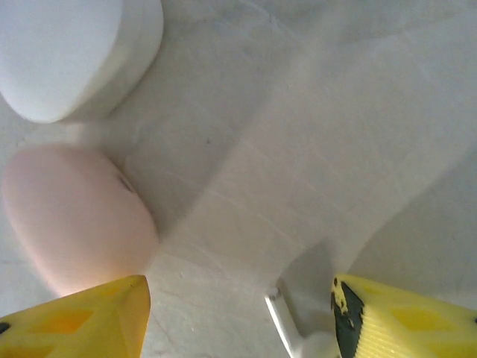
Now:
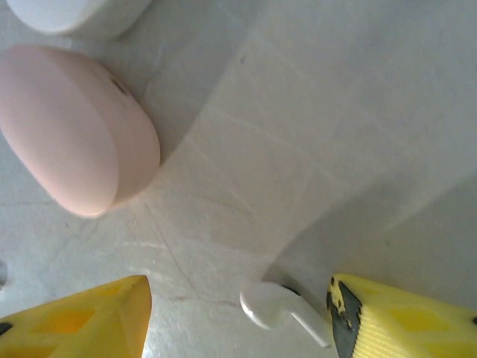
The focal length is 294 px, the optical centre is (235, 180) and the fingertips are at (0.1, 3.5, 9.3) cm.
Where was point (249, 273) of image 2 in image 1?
[223, 325]
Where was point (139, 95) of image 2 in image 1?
[120, 166]
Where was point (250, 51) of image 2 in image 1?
[215, 134]
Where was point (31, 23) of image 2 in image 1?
[28, 113]
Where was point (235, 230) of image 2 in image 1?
[209, 286]
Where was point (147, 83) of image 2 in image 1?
[126, 157]
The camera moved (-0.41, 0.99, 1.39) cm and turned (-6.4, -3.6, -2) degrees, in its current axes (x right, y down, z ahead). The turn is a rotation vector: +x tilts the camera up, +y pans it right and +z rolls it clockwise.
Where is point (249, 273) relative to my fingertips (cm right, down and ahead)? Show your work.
Match in image 1: (223, 325)
Lens distortion: small, but the shift is too small to rely on once the turn is undone
Depth by eye ≈ 10.4 cm
Right of the camera = (x − centre x) × depth / focal length = (249 − 235) × 10.4 / 294 = 0.5 cm
Down from the camera = (y − centre y) × depth / focal length = (273 − 180) × 10.4 / 294 = 3.3 cm
Offset = (right, down, depth) − fingertips = (0.5, 3.3, 10.4) − (0.1, 3.5, 9.3) = (0.4, -0.2, 1.1) cm
If I closed now, would that point be between the fingertips? maybe
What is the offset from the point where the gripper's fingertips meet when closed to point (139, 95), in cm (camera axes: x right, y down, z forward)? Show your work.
Match in image 1: (120, 166)
Lens distortion: small
Corrected for the turn = (120, 166) rotated by (6.4, 3.6, 2) degrees = (141, 130)
Parallax in y = 130 − 95 = 35 px
Pixels from centre = 130 − 180 = -50 px
Depth = (focal length × move down − pixels from centre × move ahead) / parallax = (294 × 0.99 − (-50) × 1.39) / 35 = (291.06 − (-69.5)) / 35 = 360.56 / 35 = 10.3 cm
Right of the camera = (x − centre x) × depth / focal length = (139 − 235) × 10.3 / 294 = -3.4 cm
Down from the camera = (y − centre y) × depth / focal length = (95 − 180) × 10.3 / 294 = -3.0 cm
Offset = (right, down, depth) − fingertips = (-3.4, -3.0, 10.3) − (0.1, 3.5, 9.3) = (-3.5, -6.5, 1.0) cm
If I closed now, would that point be between the fingertips? no
